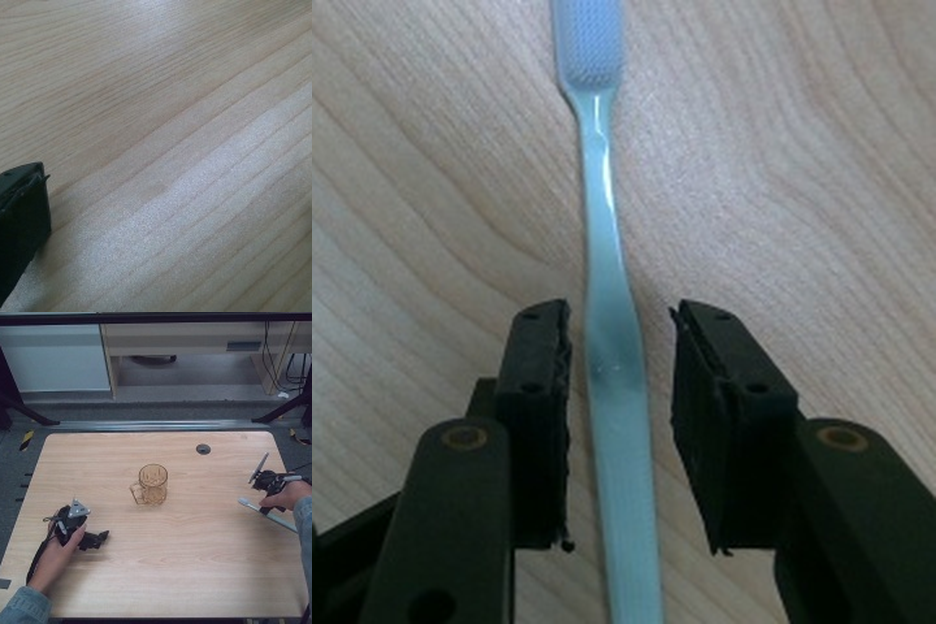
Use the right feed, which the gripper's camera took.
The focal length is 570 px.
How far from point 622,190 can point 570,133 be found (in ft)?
0.053

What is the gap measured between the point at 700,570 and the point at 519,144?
0.114 metres

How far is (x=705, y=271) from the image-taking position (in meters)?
0.128

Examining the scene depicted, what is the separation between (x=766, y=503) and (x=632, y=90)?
3.25 inches

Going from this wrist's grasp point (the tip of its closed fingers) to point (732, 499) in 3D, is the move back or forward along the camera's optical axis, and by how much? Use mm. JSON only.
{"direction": "back", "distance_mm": 36}

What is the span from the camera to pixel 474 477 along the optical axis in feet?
0.204

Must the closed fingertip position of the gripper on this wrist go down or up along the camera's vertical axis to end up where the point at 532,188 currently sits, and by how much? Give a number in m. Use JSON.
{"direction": "up", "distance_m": 0.032}

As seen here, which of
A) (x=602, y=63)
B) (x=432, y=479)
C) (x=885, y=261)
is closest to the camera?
(x=432, y=479)

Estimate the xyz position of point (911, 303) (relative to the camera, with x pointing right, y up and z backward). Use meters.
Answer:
(0.066, 0.002, -0.137)

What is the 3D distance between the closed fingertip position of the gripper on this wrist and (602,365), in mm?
14

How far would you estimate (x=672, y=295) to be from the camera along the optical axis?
0.128 meters

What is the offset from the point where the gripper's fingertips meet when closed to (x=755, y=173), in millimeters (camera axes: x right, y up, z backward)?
(29, 36, -11)

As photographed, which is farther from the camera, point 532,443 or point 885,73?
point 885,73

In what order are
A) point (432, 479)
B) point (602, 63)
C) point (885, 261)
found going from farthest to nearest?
point (885, 261), point (602, 63), point (432, 479)

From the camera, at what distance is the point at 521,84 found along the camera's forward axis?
111mm

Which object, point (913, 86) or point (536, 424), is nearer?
point (536, 424)

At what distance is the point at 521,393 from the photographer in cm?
7.2

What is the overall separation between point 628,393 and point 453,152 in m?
0.064

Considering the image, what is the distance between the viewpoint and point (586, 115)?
11.2 centimetres

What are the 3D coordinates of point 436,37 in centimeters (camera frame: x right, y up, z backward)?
(-3.7, 5.3, -10.6)

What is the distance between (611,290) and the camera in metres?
0.122

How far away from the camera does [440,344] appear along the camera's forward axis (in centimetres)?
12.2

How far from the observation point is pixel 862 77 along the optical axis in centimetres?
12.2

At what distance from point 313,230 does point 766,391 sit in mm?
95

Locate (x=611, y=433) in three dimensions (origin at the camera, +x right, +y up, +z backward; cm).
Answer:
(-0.3, -2.7, -12.9)

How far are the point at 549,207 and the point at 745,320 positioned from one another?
52 millimetres

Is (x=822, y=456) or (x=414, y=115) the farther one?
(x=414, y=115)
